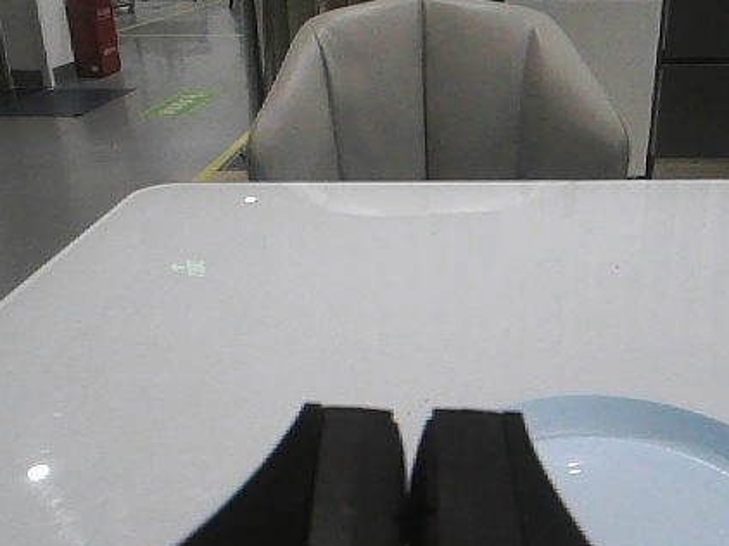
### Which is at less depth: the plate at column 705, row 534 or the spot at column 437, row 14?
The plate at column 705, row 534 is nearer.

### I want to know how far the spot at column 263, row 137 is from the camera.
About 109.0 centimetres.

### Are the camera and the spot at column 434, row 203 separated by more than 40 centimetres?
yes

### distance camera the spot at column 232, row 260
Its depth is about 72.8 centimetres.

### How far is the spot at column 437, row 14 from the spot at column 232, row 260?
I get 61.0 centimetres.

### What distance separates the spot at column 189, row 519 from the camera?
41.0 centimetres from the camera.

